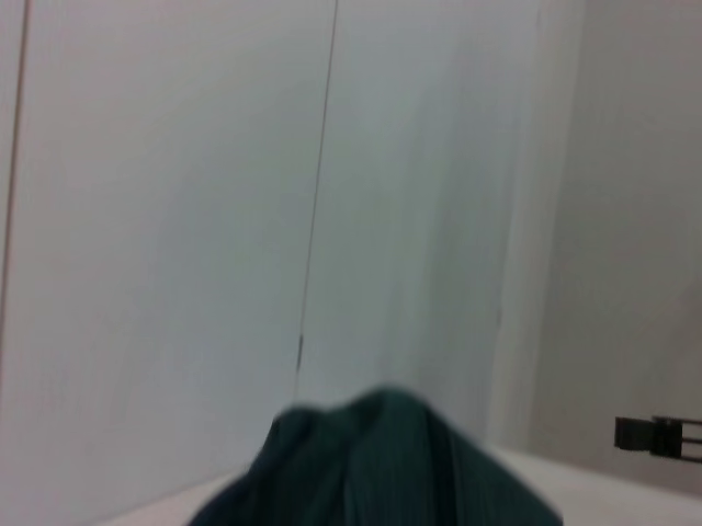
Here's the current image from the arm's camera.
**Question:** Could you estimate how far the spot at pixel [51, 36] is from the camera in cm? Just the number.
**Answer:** 46.8

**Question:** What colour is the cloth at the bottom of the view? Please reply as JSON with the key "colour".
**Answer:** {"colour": "dark green"}

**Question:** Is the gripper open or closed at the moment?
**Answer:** I can't tell, because a pair of gripper jaws isn't clearly visible.

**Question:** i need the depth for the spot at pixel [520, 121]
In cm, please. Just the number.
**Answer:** 125.7

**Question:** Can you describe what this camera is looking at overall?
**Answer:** The view is mostly a plain, pale wall with thin vertical seams, meeting another pale surface on the right. A bunched-up piece of dark green cloth rises from the bottom edge, and a small black object with thin prongs or bars pokes in from the right.

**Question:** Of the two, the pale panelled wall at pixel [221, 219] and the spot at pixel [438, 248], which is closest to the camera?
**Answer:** pale panelled wall at pixel [221, 219]

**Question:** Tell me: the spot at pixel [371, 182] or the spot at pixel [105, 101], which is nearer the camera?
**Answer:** spot at pixel [105, 101]

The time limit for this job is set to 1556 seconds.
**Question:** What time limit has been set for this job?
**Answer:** The time limit is 1556 seconds.

